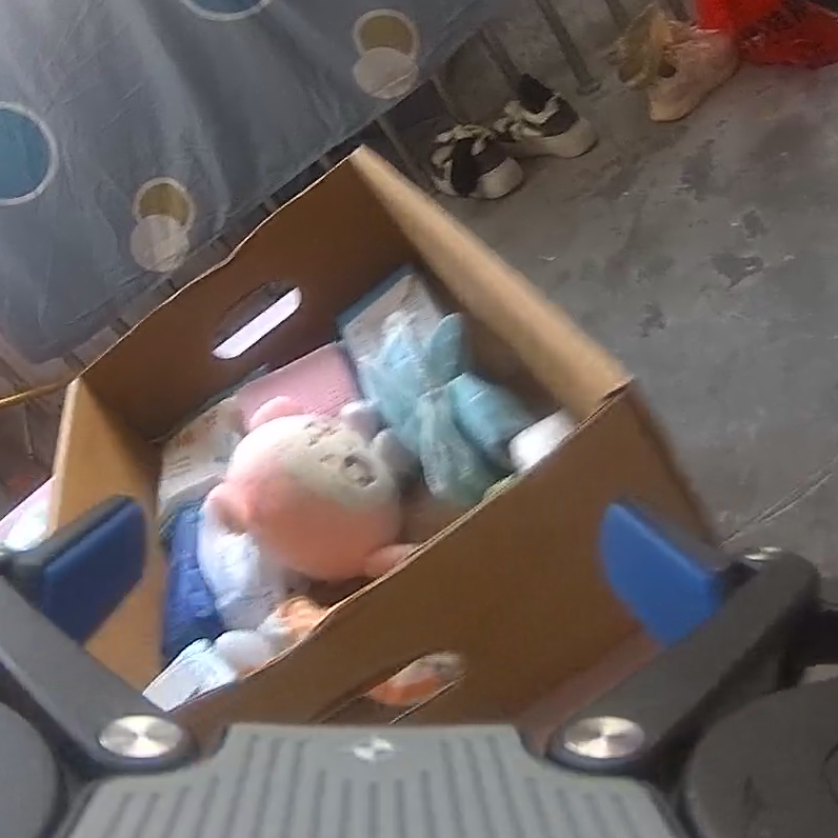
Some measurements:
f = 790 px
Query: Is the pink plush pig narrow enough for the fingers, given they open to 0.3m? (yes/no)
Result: Yes
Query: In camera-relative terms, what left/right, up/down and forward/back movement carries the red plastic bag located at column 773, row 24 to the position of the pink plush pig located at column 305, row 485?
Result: Left: 0.833m, down: 0.681m, back: 0.888m
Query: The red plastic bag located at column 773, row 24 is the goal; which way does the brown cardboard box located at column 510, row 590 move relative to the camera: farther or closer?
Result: Farther
